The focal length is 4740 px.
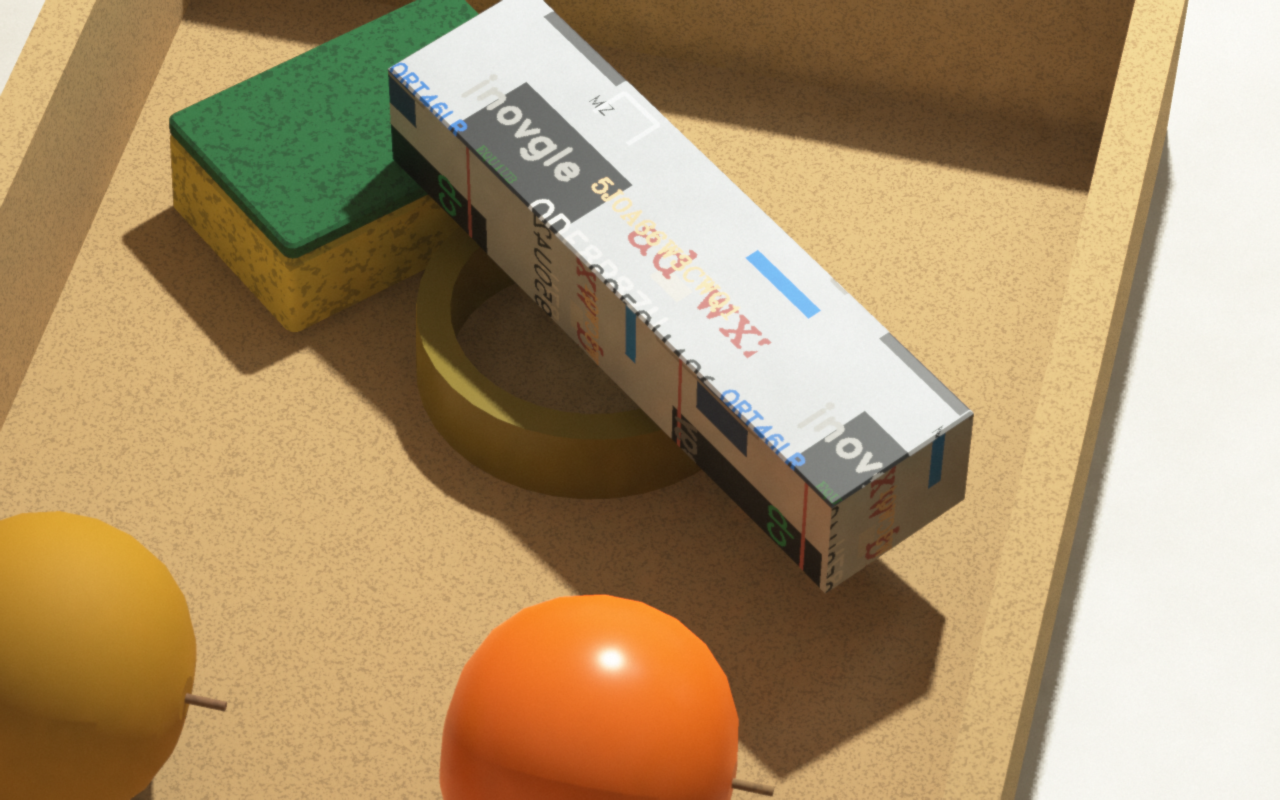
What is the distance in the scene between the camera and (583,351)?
1303 mm

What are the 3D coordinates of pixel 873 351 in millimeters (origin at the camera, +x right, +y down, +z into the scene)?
(60, -12, 1212)

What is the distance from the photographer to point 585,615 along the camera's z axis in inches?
44.98

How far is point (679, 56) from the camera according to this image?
1.381 m

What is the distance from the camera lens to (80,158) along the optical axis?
130.2 centimetres

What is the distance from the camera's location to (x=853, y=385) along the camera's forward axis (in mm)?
1206

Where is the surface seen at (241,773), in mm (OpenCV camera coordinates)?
(-101, 95, 1201)

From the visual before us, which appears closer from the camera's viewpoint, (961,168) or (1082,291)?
(1082,291)

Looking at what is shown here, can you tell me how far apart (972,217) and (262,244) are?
204 mm

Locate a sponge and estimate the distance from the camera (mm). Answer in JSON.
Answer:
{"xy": [313, 172], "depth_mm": 1295}

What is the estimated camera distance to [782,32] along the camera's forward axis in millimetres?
1365

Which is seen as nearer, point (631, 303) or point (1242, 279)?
point (631, 303)

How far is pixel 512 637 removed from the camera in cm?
114.3

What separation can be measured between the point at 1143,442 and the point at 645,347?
6.04 inches

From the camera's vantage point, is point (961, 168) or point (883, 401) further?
point (961, 168)

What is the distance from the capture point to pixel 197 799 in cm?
119.5

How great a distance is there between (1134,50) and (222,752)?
1.031ft

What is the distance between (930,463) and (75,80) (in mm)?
260
